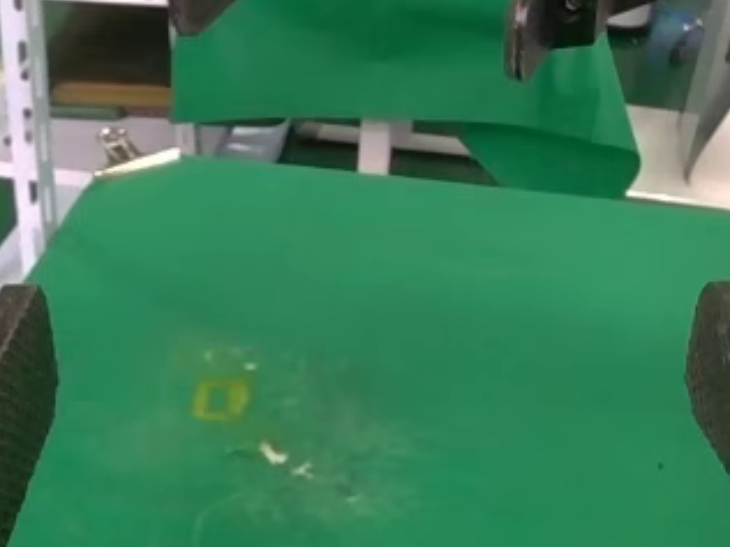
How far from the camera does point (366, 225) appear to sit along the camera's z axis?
77.6 cm

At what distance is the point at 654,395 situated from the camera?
64.8 centimetres

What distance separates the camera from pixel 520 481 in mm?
580

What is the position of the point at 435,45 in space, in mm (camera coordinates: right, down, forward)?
(95, -320, 1404)

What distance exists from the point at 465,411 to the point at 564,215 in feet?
0.824

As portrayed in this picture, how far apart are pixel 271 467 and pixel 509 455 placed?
13.9 cm

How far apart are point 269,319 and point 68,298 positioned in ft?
0.449

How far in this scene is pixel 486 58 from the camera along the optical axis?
1.409 m

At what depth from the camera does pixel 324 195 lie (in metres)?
0.801

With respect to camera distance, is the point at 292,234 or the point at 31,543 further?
the point at 292,234

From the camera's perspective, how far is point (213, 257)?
72.5 cm

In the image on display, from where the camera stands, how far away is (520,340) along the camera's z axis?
68.0cm

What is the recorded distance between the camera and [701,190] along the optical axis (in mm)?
2151

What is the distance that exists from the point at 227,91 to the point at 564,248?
802 millimetres

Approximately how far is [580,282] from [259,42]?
809mm

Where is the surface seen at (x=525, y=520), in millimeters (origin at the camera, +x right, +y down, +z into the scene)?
(86, 134, 557)

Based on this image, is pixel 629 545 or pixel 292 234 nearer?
pixel 629 545

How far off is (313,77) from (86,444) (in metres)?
0.951

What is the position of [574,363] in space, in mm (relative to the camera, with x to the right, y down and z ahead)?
(135, 58, 668)

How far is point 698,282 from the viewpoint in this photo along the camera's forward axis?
754mm
